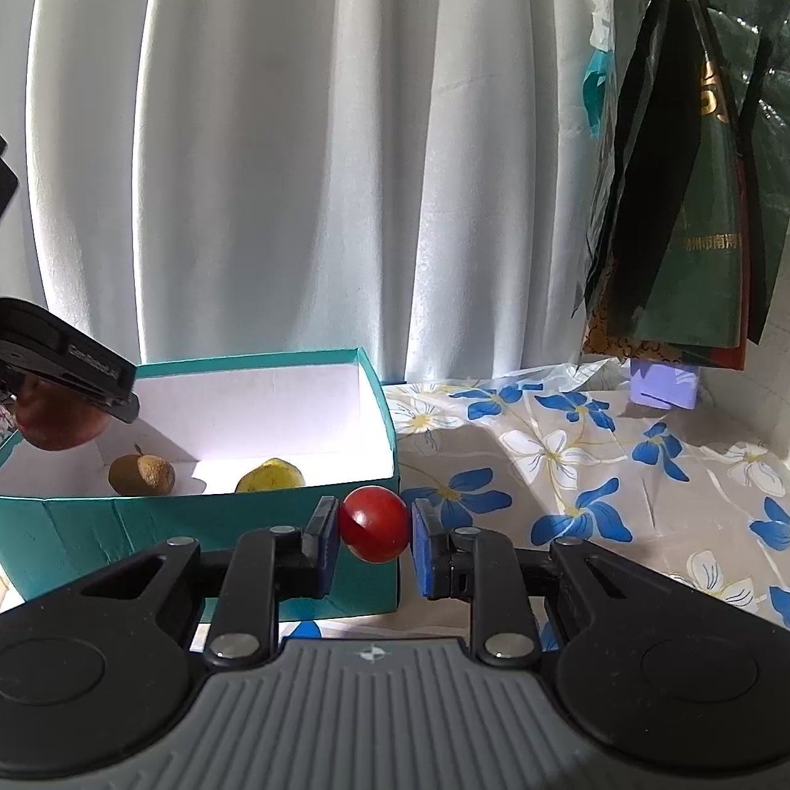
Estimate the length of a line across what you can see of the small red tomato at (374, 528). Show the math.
Real size ≈ 2.3 cm
Opposite edges: (374, 485), (374, 562)
Size in pixels = 562 - 485 = 77 px
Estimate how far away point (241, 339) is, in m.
0.565
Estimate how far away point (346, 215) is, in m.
0.511
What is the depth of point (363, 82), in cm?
43.2
